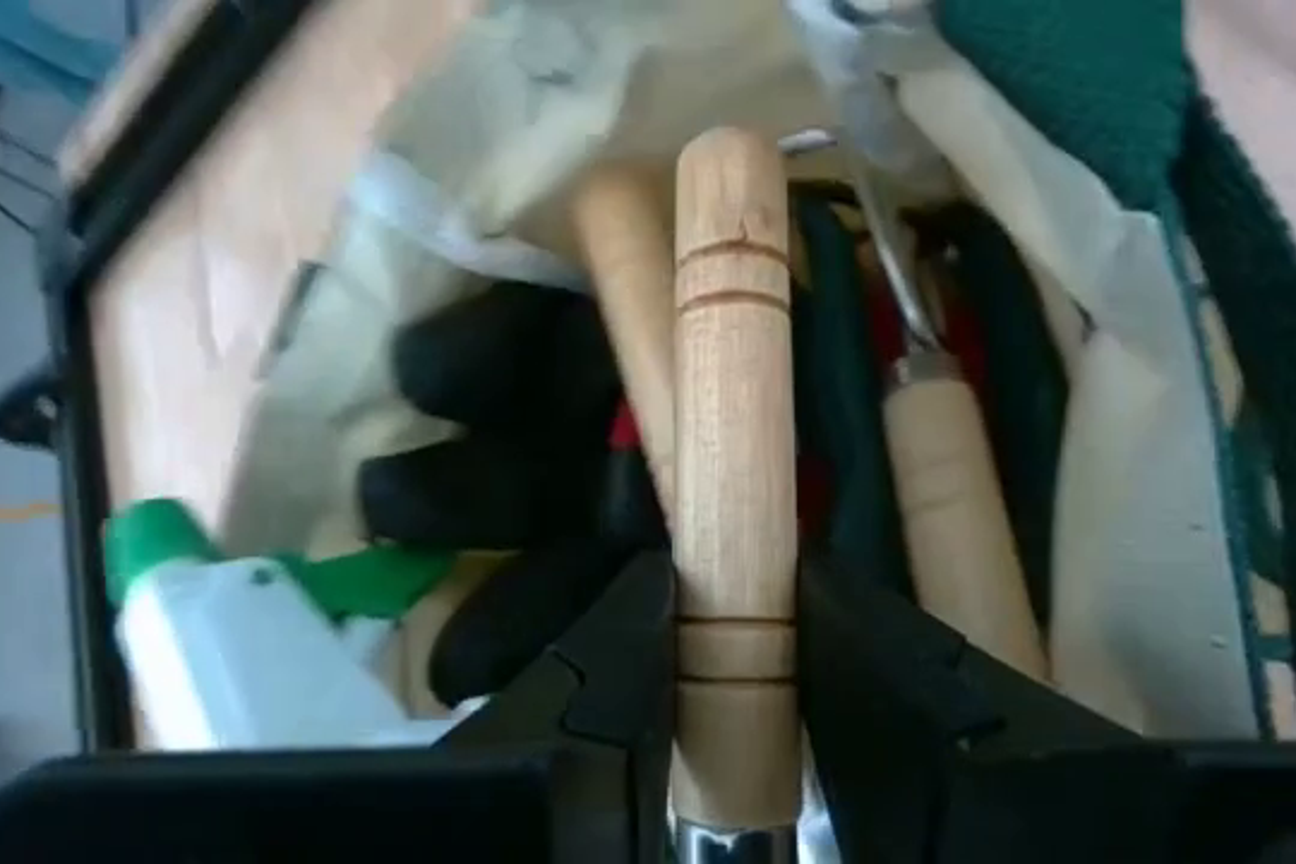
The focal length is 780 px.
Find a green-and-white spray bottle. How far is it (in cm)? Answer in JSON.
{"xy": [236, 627], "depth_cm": 12.8}
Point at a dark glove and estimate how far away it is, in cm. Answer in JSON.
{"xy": [514, 481], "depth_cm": 16.4}
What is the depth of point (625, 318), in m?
0.142
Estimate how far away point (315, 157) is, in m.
0.420
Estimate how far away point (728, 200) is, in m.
0.108
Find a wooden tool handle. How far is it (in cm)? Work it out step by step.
Pixel: (733, 411)
Edge pixels: (675, 495), (795, 495)
Apparent size = 795 - 675 = 120 px
Physical size ≈ 1.6 cm
Distance from the camera = focal length * physical size / apparent size = 780 * 1.6 / 120 = 10.4 cm
